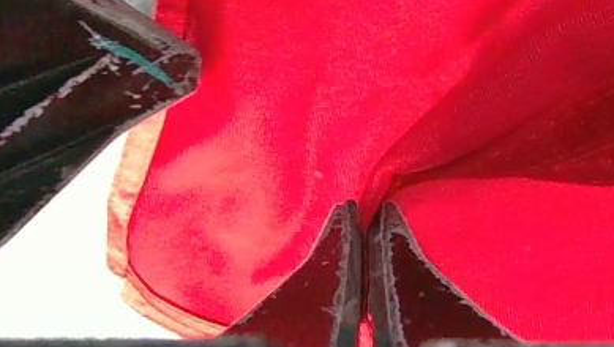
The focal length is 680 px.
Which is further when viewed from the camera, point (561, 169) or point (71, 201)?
point (71, 201)

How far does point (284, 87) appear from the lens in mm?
185

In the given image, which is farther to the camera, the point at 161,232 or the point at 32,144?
the point at 161,232

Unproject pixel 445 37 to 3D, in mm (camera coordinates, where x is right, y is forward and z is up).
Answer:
(34, 161, 33)

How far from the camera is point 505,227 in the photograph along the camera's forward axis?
0.564 ft

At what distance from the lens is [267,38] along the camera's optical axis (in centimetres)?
17.8

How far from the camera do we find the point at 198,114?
0.20 m

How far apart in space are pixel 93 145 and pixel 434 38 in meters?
0.08

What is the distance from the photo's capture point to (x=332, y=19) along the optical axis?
0.555 ft

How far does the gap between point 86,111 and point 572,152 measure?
107 millimetres

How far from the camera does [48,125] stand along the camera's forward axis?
148 millimetres

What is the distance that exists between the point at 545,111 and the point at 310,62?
0.209 feet

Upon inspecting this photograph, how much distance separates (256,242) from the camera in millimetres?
220

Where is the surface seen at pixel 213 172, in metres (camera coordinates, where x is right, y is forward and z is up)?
(-0.027, 0.210, 0.000)

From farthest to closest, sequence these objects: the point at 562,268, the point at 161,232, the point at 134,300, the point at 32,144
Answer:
1. the point at 134,300
2. the point at 161,232
3. the point at 562,268
4. the point at 32,144

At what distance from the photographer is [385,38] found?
0.548 feet

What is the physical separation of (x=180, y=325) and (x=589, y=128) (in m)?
0.17

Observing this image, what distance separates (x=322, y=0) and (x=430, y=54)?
30 mm

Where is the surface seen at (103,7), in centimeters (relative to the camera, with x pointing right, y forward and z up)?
(-4.0, 14.0, 3.4)

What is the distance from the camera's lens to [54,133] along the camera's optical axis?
151mm

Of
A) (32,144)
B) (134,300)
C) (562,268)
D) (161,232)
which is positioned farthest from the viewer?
(134,300)

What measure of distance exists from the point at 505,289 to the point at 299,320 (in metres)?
0.11

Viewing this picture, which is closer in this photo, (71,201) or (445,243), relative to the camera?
(445,243)
